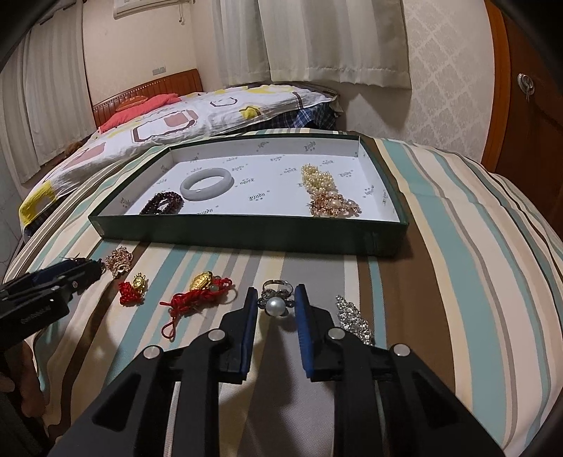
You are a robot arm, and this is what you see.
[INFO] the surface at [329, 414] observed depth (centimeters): 8.2
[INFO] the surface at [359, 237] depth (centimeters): 14.5
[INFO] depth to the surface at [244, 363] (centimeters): 6.5
